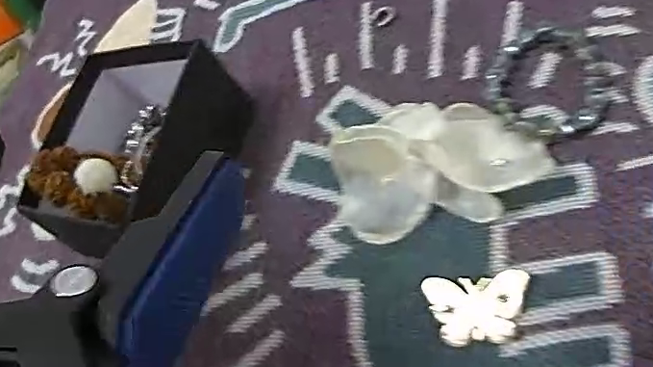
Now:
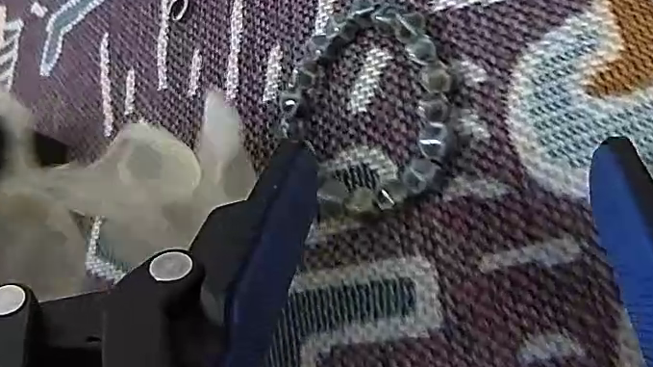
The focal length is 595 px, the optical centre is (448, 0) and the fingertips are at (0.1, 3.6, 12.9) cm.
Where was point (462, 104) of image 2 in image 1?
[607, 84]
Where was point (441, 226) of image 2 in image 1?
[595, 147]
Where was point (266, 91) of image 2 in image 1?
[467, 72]
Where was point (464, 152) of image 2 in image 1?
[609, 109]
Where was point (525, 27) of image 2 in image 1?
[644, 48]
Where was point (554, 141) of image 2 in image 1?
out of view
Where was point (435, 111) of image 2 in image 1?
[596, 84]
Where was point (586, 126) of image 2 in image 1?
out of view
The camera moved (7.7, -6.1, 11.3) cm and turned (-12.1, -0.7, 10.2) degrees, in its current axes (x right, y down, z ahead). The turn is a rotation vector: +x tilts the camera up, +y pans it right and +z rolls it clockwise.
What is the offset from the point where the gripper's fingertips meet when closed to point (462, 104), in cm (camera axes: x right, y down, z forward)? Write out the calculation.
Match in image 1: (607, 84)
Lens distortion: small
With the camera's turn undone = (607, 84) rotated by (12.1, 0.7, -10.2) degrees = (616, -72)
Disparity in y = -72 - 104 = -176 px
Pixels from centre = -72 - 0 = -72 px
Depth = (focal length * move down - pixels from centre * move ahead) / disparity = (595 * (-6.1) - (-72) * 11.3) / (-176) = (-3629.5 - (-813.6)) / (-176) = -2815.9 / (-176) = 16.0 cm
Right of the camera = (x - centre x) * depth / focal length = (462 - 448) * 16.0 / 595 = 0.4 cm
Down from the camera = (y - centre y) * depth / focal length = (104 - 0) * 16.0 / 595 = 2.8 cm
From the fingertips = (right, down, depth) - fingertips = (0.4, 2.8, 16.0) - (0.1, 3.6, 12.9) = (0.3, -0.8, 3.1) cm
Between the fingers? no
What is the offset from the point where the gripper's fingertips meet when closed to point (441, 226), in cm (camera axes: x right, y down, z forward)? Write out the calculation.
Match in image 1: (595, 147)
Lens distortion: small
With the camera's turn undone = (595, 147) rotated by (12.1, 0.7, -10.2) degrees = (611, -9)
Disparity in y = -9 - 226 = -235 px
Pixels from centre = -9 - 0 = -9 px
Depth = (focal length * move down - pixels from centre * move ahead) / disparity = (595 * (-6.1) - (-9) * 11.3) / (-235) = (-3629.5 - (-101.7)) / (-235) = -3527.8 / (-235) = 15.0 cm
Right of the camera: about -0.2 cm
Down from the camera: about 6.0 cm
From the fingertips = (right, down, depth) - fingertips = (-0.2, 6.0, 15.0) - (0.1, 3.6, 12.9) = (-0.3, 2.4, 2.1) cm
Between the fingers? no
